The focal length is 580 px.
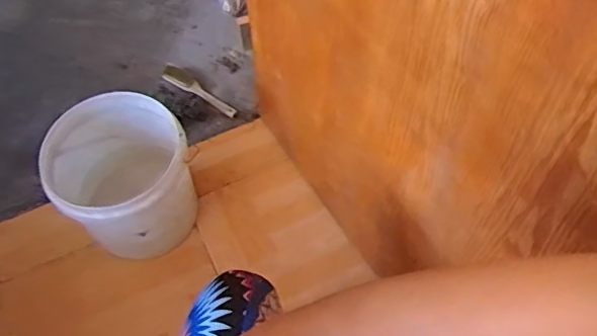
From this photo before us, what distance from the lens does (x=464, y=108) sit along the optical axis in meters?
0.605

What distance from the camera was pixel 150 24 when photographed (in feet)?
5.061

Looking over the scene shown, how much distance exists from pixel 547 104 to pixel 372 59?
0.282 meters

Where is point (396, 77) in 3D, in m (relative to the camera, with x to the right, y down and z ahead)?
(0.118, -0.110, 0.700)

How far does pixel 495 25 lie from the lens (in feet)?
1.654

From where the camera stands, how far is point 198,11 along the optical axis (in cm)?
153.8

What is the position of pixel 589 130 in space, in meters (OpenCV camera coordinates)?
(0.233, -0.030, 0.463)

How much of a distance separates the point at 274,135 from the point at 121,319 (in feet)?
1.634

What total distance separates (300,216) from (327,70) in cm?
43.0

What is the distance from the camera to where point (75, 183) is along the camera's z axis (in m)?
1.154

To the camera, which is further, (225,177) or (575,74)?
(225,177)

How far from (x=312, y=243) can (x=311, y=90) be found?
383 mm

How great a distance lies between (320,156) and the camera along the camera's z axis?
3.489 feet

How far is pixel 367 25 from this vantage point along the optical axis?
701 millimetres

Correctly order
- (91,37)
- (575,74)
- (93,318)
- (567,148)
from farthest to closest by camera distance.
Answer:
(91,37), (93,318), (567,148), (575,74)

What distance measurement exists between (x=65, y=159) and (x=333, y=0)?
64.4 cm

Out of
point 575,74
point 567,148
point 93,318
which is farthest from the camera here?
point 93,318

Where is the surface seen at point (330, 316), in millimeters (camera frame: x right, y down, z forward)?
(18, 86, 335)

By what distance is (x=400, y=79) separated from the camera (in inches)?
27.36

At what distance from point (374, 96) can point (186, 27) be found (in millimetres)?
882

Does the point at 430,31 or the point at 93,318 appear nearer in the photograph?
the point at 430,31

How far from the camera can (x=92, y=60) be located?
1486mm

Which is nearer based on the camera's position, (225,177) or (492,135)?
(492,135)
